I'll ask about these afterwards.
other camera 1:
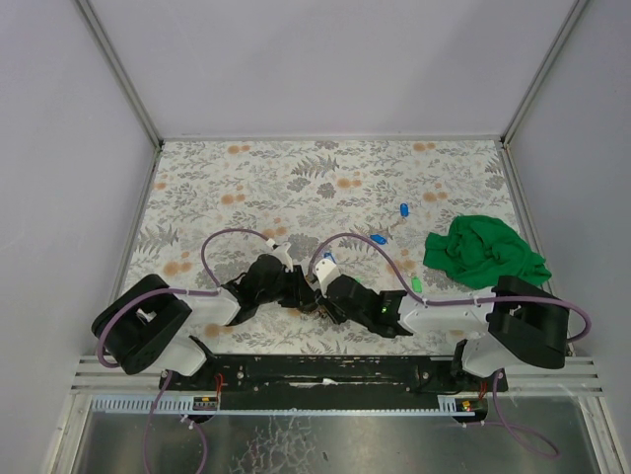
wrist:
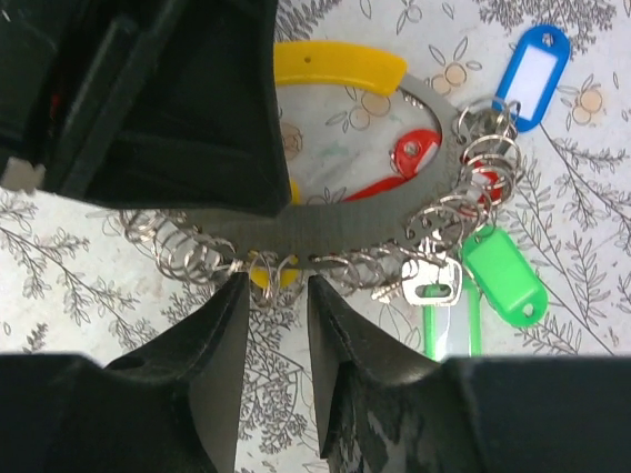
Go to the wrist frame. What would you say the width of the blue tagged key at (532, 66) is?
Roughly 0.9 in.
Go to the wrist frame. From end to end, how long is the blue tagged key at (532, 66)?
I'd put the blue tagged key at (532, 66) at 1.6 in.
